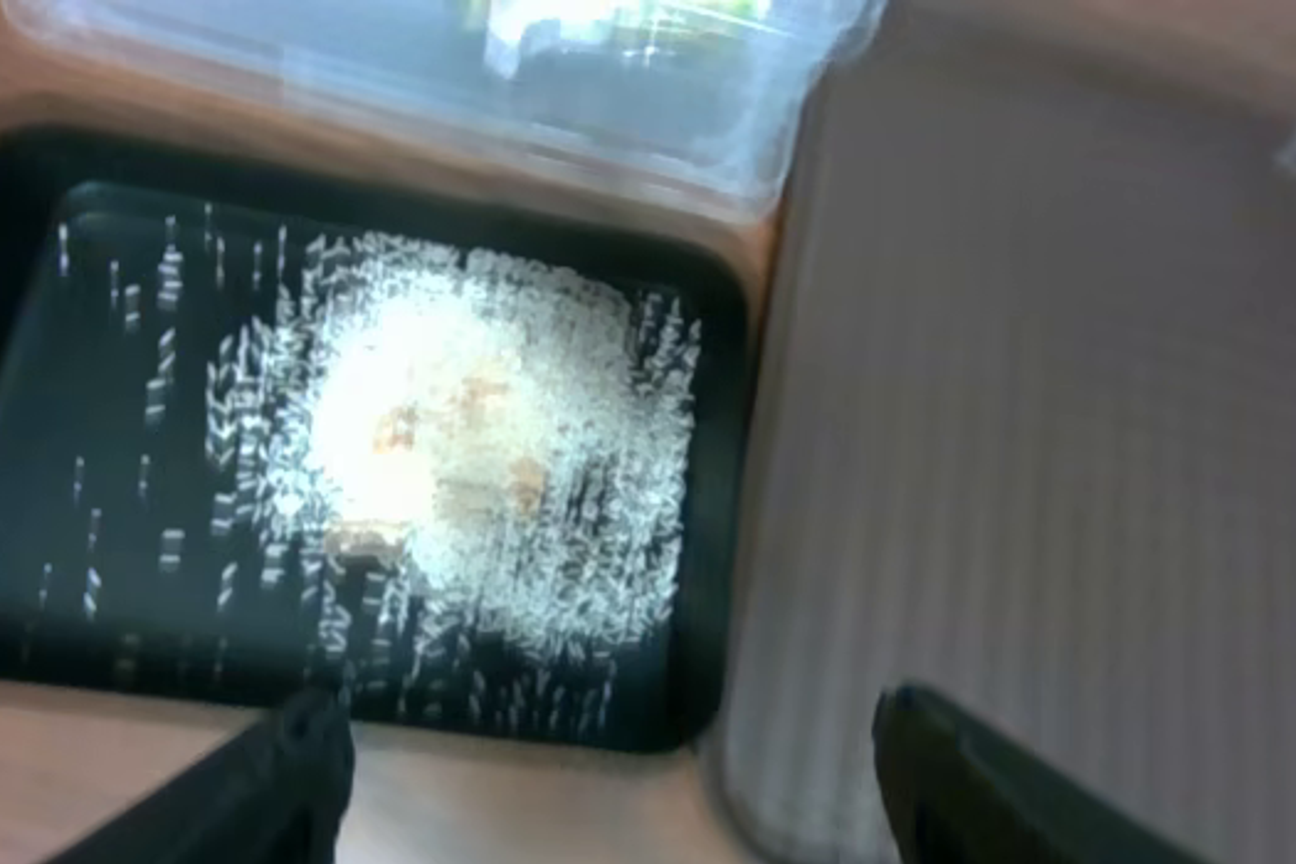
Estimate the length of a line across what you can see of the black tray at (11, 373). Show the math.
Physical span ≈ 19.1 cm
Edges: (254, 704), (314, 179)
Span in pixels = √((314 − 254)² + (704 − 179)²) = 528 px
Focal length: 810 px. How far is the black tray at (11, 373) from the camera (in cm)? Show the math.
Depth = focal length × physical span / span in pixels = 810 × 19.1 / 528 = 29.3 cm
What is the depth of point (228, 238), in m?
0.30
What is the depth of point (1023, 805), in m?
0.07
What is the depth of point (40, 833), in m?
0.25
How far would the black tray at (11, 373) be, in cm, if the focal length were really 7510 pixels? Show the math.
Depth = focal length × physical span / span in pixels = 7510 × 19.1 / 528 = 271.7 cm
